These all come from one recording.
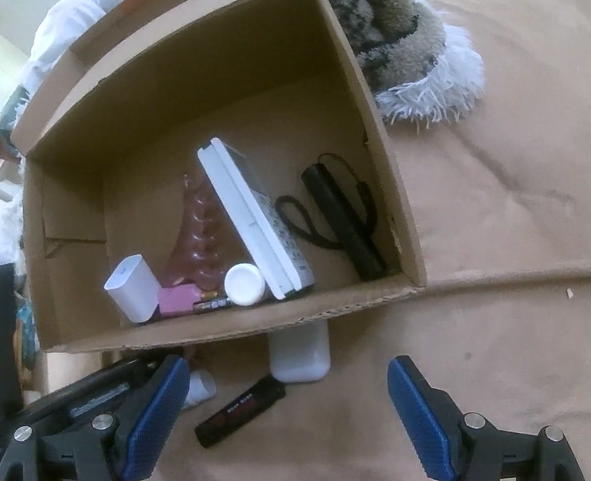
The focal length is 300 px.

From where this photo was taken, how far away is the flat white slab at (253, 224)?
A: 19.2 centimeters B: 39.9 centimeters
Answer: A
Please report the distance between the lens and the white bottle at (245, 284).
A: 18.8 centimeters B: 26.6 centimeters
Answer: A
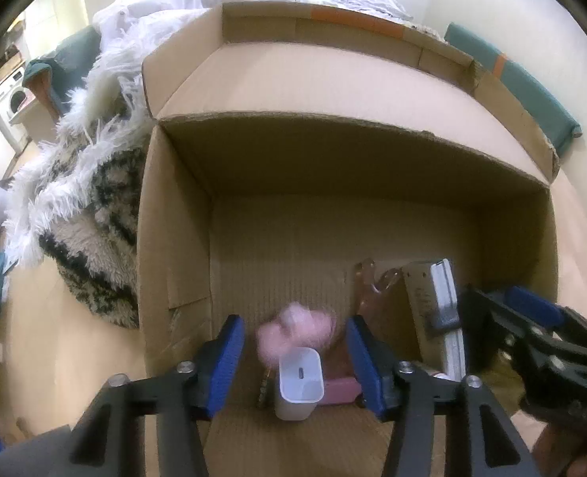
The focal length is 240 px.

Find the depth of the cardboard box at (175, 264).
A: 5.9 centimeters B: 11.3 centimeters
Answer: B
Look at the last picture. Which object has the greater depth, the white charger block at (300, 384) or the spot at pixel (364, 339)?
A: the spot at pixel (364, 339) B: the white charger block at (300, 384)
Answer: B
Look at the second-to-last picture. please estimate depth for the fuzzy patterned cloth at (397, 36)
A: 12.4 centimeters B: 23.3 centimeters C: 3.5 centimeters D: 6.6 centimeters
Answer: B
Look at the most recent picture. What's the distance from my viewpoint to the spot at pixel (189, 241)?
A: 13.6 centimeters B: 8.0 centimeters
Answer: A
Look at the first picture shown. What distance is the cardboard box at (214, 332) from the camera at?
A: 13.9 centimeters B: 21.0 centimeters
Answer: A
